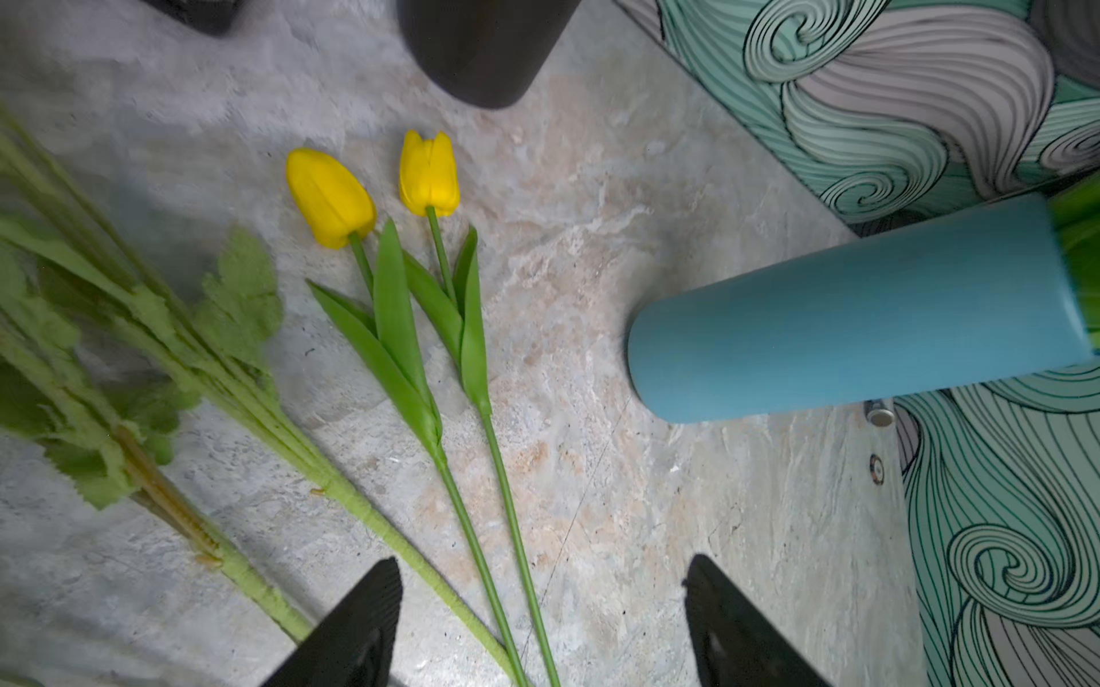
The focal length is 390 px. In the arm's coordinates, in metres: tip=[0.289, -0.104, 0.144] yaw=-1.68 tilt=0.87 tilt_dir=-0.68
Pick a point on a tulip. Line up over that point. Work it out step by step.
Tulip: pixel (429, 173)
Where the gripper would land: (402, 503)
Error right in the picture ≈ -0.006 m (measured in the arm's xy plane; from this camera angle, the point appears right of the landing spot)
Error up in the picture ≈ 0.173 m
Picture right, in the arm's axes = (cos(yaw), sin(yaw)) = (cos(-1.68), sin(-1.68)) = (-0.109, -0.994)
Picture up, in the arm's axes = (-sin(yaw), cos(yaw)) = (0.994, -0.109)
Move = error right × picture right + error up × picture up = -0.006 × (-0.109, -0.994) + 0.173 × (0.994, -0.109) = (0.173, -0.013) m
Goal = tip + move = (0.289, -0.104) + (0.173, -0.013) = (0.462, -0.117) m
Length of the move = √(0.173² + (-0.013)²) = 0.173 m
Lined up already (within 0.02 m)? 0.173 ≥ 0.02, so no
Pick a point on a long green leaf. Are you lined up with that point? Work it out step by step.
Long green leaf: pixel (414, 409)
Where the gripper would land: (402, 503)
Error right in the picture ≈ -0.001 m
Error up in the picture ≈ 0.047 m
Picture right, in the arm's axes = (cos(yaw), sin(yaw)) = (cos(-1.68), sin(-1.68)) = (-0.109, -0.994)
Picture up, in the arm's axes = (-sin(yaw), cos(yaw)) = (0.994, -0.109)
Move = error right × picture right + error up × picture up = -0.001 × (-0.109, -0.994) + 0.047 × (0.994, -0.109) = (0.047, -0.004) m
Goal = tip + move = (0.289, -0.104) + (0.047, -0.004) = (0.336, -0.108) m
Length of the move = √(0.047² + (-0.004)²) = 0.047 m
Lined up (within 0.02 m)? 0.047 ≥ 0.02, so no
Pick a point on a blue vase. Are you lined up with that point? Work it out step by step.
Blue vase: pixel (785, 337)
Where the gripper would land: (402, 503)
Error right in the picture ≈ 0.180 m
Error up in the picture ≈ 0.085 m
Picture right, in the arm's axes = (cos(yaw), sin(yaw)) = (cos(-1.68), sin(-1.68)) = (-0.109, -0.994)
Picture up, in the arm's axes = (-sin(yaw), cos(yaw)) = (0.994, -0.109)
Move = error right × picture right + error up × picture up = 0.180 × (-0.109, -0.994) + 0.085 × (0.994, -0.109) = (0.065, -0.188) m
Goal = tip + move = (0.289, -0.104) + (0.065, -0.188) = (0.354, -0.292) m
Length of the move = √(0.065² + (-0.188)²) = 0.199 m
Lined up (within 0.02 m)? 0.199 ≥ 0.02, so no
